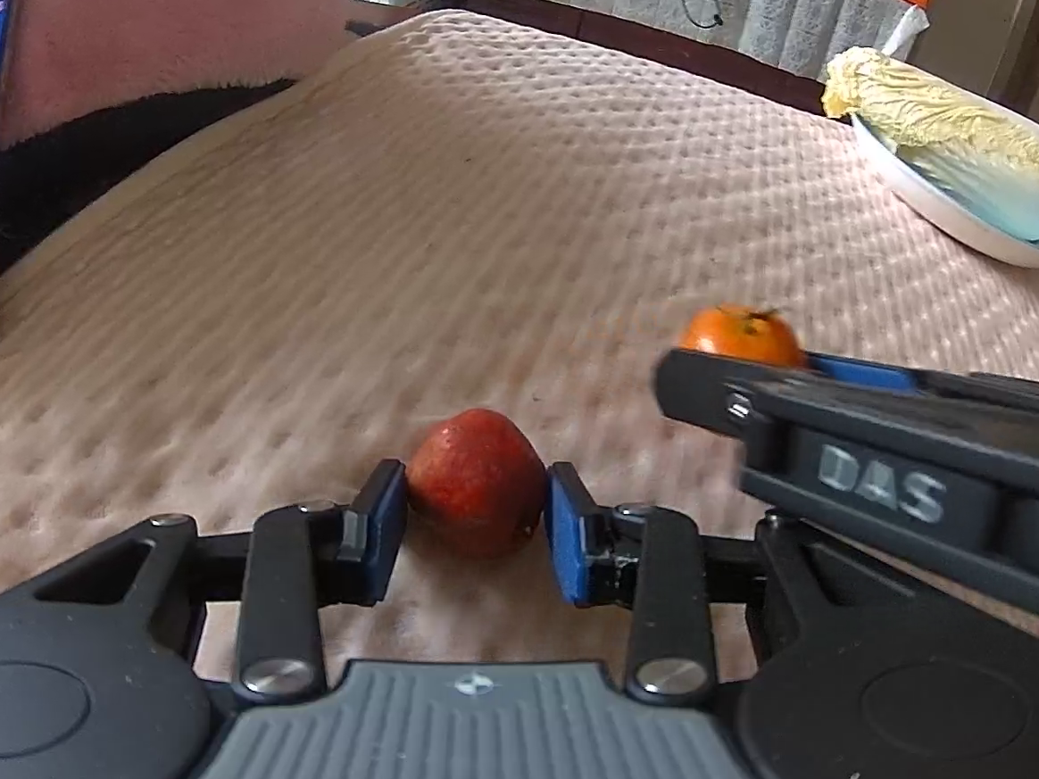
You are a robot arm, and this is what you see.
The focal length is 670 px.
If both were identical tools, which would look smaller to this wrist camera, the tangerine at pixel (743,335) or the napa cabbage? the napa cabbage
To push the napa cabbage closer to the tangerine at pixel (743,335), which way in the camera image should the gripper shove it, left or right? left
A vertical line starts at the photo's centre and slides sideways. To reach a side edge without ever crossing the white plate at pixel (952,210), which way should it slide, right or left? left
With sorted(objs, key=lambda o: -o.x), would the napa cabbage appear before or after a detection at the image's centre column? before
